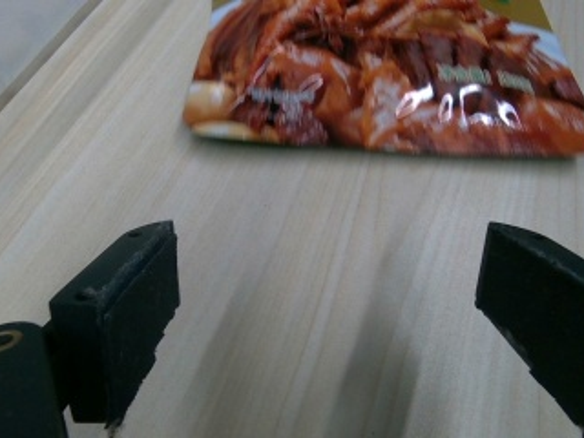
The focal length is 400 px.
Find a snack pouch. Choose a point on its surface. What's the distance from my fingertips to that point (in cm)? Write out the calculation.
Where the fingertips would meet: pixel (329, 241), depth ≈ 11.2 cm
Snack pouch: pixel (400, 83), depth ≈ 15.9 cm
Forward = object depth - fingertip depth = 15.9 - 11.2 = 4.7 cm
Right of the fingertips ≈ 3.3 cm
Down from the fingertips ≈ -6.1 cm
Distance = sqrt(forward^2 + right^2 + down^2) = sqrt(4.7^2 + 3.3^2 + (-6.1)^2) = 8.4 cm
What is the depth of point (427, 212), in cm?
14.5
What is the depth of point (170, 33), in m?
0.180
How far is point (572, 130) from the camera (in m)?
0.156
